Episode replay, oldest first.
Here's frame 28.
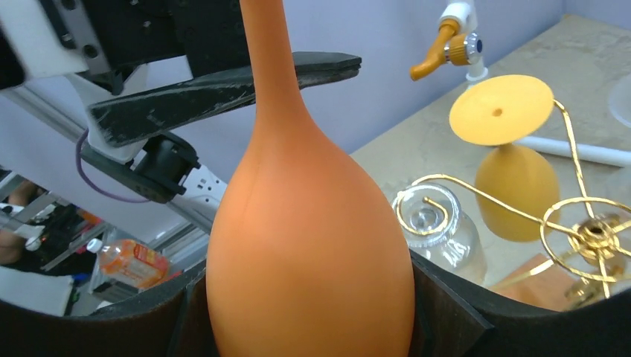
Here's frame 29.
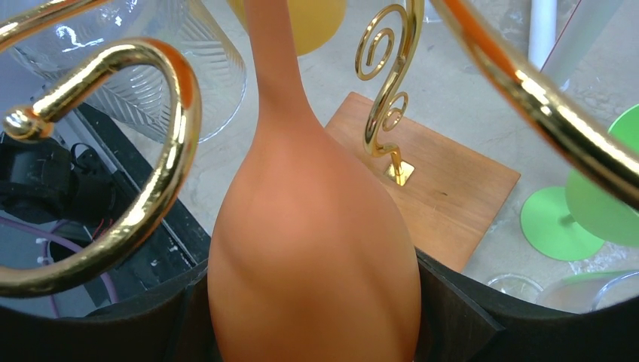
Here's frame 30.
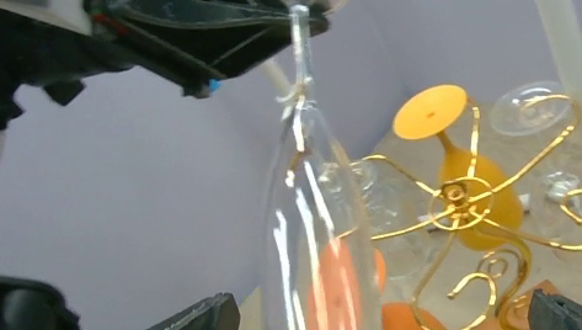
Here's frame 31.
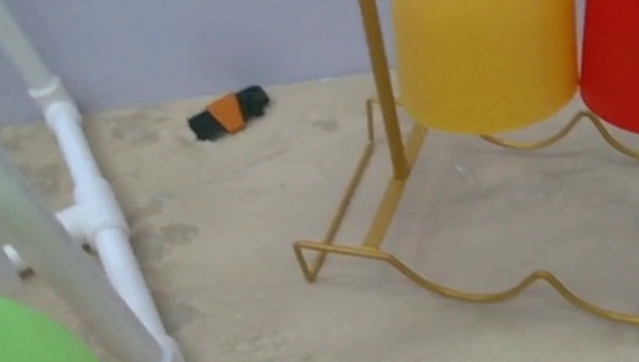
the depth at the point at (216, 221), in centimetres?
57 centimeters
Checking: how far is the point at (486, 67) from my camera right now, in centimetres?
28 centimeters
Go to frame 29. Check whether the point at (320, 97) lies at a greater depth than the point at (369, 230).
Yes
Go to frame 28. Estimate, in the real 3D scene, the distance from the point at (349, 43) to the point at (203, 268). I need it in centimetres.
67 centimeters
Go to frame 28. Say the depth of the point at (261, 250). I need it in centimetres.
8 centimeters
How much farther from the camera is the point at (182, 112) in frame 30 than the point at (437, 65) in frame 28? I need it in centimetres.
50 centimeters
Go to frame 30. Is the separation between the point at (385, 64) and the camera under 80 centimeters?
No
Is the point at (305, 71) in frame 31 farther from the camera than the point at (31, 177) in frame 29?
Yes
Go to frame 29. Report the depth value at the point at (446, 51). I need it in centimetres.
41 centimeters
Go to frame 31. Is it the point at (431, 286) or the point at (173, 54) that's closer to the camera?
The point at (431, 286)
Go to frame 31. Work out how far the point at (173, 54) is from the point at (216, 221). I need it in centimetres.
19 centimeters
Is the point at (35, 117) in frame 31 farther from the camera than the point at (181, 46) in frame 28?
Yes
